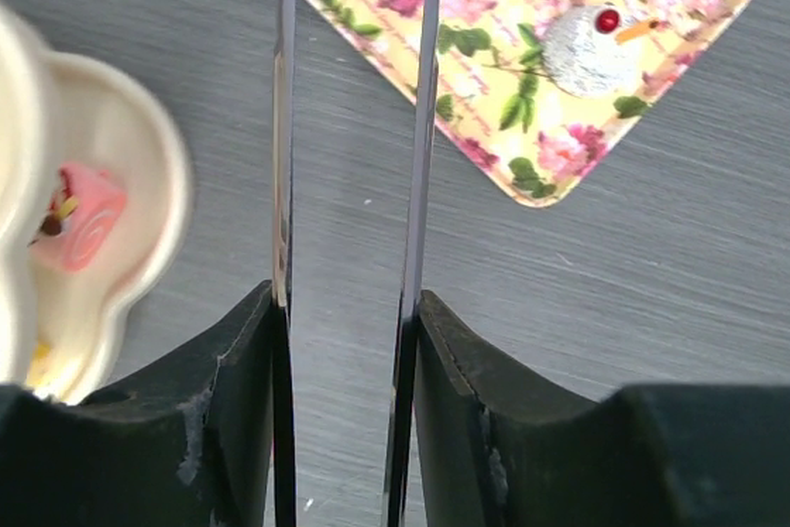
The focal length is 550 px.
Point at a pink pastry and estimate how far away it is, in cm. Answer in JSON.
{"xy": [86, 209], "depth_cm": 29.9}
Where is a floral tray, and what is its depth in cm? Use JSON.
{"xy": [528, 133], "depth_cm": 34.9}
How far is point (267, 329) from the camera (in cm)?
11.7
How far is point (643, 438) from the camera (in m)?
0.034
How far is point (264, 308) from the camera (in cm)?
12.1
